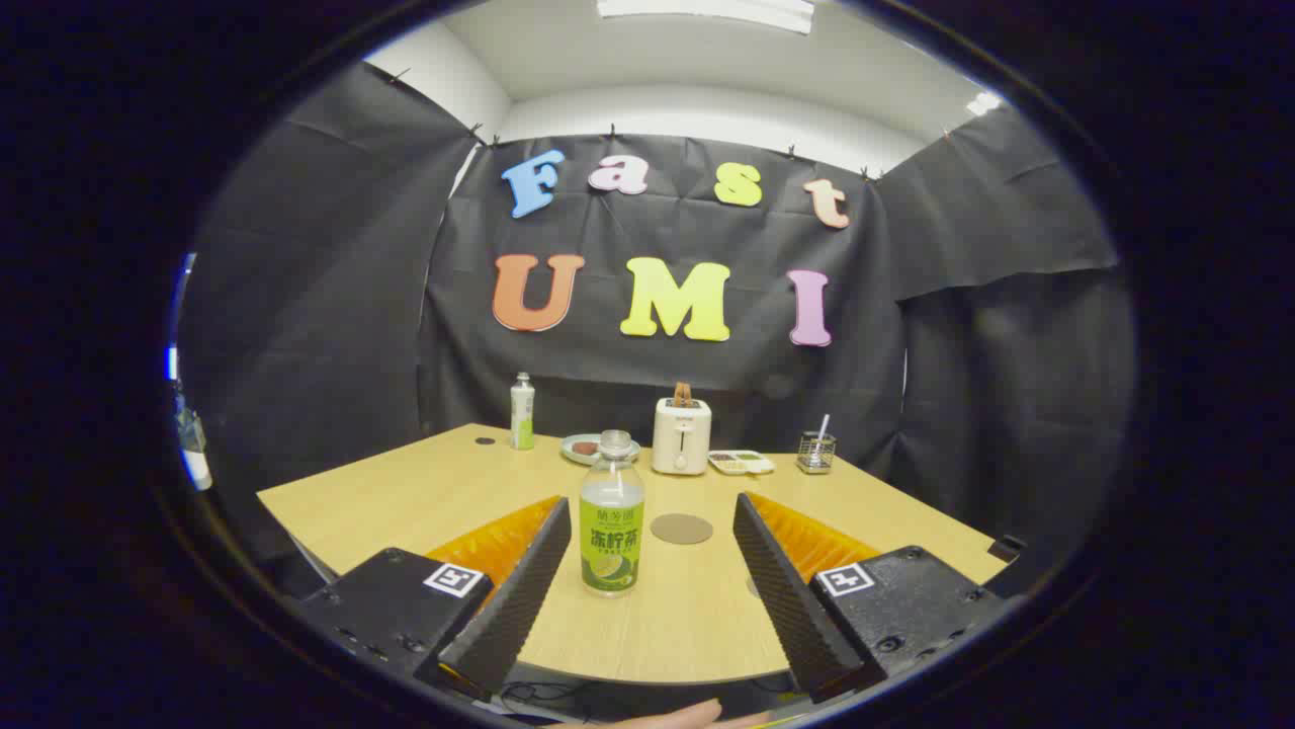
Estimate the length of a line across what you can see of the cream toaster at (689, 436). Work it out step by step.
Actual size ≈ 12.3 cm
Edges: (654, 434), (709, 438)
Size in the image = √((709 − 654)² + (438 − 434)²) = 55 px
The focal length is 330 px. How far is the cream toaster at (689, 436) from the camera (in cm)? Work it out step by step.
Distance from the camera = focal length × actual size ÷ size in the image = 330 × 12.3 ÷ 55 = 73.8 cm
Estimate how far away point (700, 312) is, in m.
1.011
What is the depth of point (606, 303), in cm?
100.4
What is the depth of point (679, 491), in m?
0.600
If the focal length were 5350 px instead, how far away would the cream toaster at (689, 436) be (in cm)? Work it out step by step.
Distance from the camera = focal length × actual size ÷ size in the image = 5350 × 12.3 ÷ 55 = 1196.5 cm
